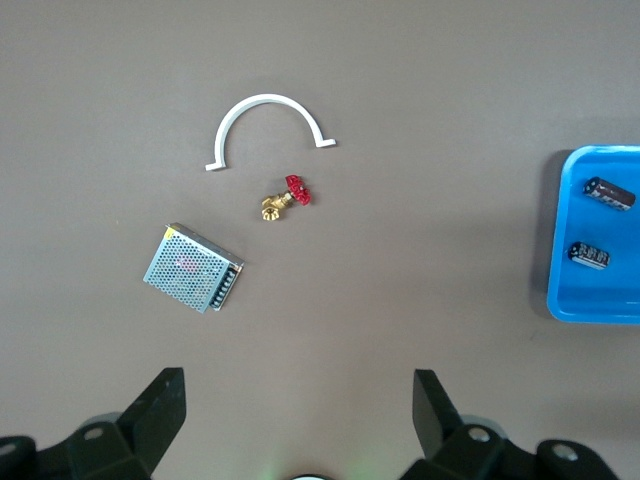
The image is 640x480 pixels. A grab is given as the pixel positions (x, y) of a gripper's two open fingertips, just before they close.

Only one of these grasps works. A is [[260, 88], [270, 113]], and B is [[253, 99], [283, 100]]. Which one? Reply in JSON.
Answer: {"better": "A", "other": "too_narrow"}

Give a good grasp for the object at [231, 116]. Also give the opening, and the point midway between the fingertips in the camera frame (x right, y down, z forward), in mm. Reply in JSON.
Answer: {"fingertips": [[258, 90], [262, 111]], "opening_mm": 30, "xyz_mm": [-94, -216, 584]}

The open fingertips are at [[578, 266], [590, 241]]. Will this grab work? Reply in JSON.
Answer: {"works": true}

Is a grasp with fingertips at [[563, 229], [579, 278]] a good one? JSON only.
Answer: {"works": false, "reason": "slips"}

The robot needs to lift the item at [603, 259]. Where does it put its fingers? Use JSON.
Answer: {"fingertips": [[576, 268], [590, 239]]}

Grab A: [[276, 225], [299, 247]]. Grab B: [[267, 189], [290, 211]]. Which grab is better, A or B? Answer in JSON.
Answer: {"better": "B", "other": "misses"}

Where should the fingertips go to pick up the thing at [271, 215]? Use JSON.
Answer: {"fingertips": [[279, 187], [290, 211]]}

